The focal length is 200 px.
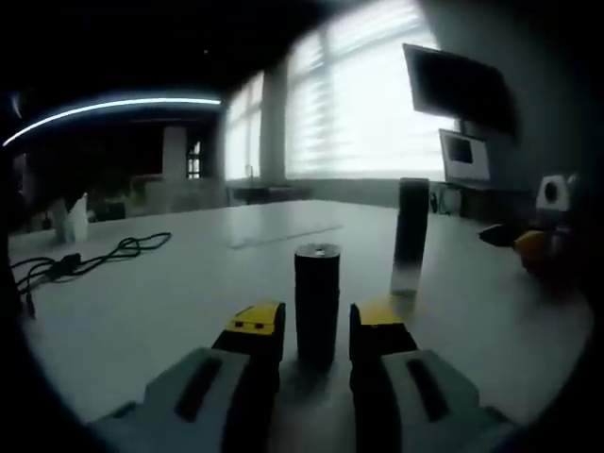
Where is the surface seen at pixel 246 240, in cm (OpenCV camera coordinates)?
(-13.6, 4.7, 43.0)

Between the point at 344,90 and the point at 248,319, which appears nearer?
the point at 248,319

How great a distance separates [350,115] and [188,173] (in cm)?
456.2

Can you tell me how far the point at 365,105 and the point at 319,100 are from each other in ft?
1.857

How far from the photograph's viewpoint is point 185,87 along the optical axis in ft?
8.757

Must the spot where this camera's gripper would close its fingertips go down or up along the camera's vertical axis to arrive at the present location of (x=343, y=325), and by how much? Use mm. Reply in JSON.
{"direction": "down", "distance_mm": 44}

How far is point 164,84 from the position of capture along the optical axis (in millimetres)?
2228

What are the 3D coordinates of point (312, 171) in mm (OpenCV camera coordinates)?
(48, -465, 1911)

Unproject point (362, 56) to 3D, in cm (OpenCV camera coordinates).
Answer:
(46.7, -138.6, 123.3)

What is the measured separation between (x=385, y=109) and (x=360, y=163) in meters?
0.480

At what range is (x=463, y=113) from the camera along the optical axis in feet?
1.960

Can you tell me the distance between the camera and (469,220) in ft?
1.957

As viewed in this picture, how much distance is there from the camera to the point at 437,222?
1.906ft

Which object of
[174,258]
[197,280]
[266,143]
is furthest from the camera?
[266,143]

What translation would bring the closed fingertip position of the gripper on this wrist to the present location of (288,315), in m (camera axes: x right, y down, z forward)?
(-0.016, 0.042, 0.051)

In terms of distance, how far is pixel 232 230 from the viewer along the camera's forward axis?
0.514 metres

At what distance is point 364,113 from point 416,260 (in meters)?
1.501

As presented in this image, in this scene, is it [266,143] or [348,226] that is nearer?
[348,226]

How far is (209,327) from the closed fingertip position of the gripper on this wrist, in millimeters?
102

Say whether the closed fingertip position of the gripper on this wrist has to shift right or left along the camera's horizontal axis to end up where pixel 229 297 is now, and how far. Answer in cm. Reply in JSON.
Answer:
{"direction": "left", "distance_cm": 8.6}

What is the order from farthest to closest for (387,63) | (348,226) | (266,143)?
1. (266,143)
2. (387,63)
3. (348,226)

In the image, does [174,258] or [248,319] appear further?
[174,258]

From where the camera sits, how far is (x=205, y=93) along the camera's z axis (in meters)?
3.069

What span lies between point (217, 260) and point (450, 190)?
35.06 inches

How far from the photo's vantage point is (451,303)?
16.2 centimetres

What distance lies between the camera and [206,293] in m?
0.205

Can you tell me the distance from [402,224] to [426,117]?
4.106 ft
